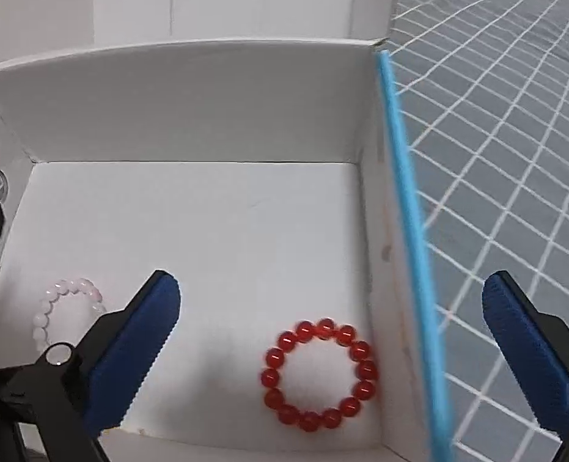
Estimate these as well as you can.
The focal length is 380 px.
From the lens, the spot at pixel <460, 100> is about 34.4 cm away.
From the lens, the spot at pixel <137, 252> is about 27.8 cm away.
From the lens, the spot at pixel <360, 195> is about 29.0 cm away.
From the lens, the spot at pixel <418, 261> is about 14.4 cm away.
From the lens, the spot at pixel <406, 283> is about 15.0 cm away.
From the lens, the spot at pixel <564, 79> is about 37.2 cm away.
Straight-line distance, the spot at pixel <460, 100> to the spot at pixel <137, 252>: 34.1 cm.
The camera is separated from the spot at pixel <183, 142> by 29.2 cm.
